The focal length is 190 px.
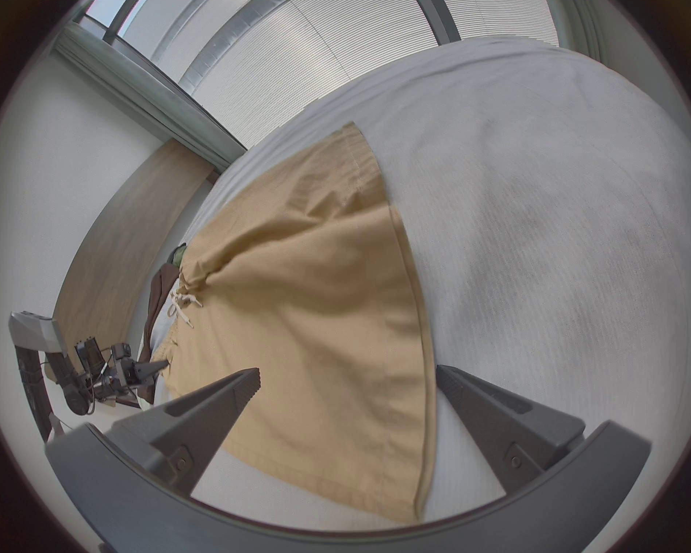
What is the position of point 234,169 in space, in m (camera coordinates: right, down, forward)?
(-0.593, -0.566, 0.838)

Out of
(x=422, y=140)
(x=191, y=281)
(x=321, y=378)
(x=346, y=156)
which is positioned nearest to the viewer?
(x=321, y=378)

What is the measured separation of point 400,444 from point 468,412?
0.040 metres

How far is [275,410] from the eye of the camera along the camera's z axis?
120mm

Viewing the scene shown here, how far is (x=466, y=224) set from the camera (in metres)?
0.102

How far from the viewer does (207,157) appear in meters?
0.964

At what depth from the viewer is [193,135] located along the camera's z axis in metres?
0.801

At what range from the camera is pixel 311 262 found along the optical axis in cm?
11.9

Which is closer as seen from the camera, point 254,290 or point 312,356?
point 312,356

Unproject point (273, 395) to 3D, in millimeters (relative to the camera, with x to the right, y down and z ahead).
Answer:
(-56, 92, 128)

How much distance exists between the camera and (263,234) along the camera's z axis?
0.186 meters

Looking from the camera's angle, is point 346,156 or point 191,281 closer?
point 346,156

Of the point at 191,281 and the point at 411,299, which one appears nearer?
the point at 411,299

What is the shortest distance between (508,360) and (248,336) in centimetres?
20.6

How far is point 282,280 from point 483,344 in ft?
0.423

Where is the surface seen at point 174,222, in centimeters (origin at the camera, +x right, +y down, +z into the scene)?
(-94.9, -30.0, 80.4)

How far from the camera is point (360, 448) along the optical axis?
0.082 meters

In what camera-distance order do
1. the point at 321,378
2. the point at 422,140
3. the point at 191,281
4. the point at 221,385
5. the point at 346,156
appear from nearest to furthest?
the point at 221,385
the point at 321,378
the point at 422,140
the point at 346,156
the point at 191,281

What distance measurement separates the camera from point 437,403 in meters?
0.075

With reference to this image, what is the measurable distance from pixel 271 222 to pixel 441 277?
0.162 meters

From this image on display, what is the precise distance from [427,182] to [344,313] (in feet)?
0.386

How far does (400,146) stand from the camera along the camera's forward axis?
0.173 metres

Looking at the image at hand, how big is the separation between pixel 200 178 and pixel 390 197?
1.397 metres
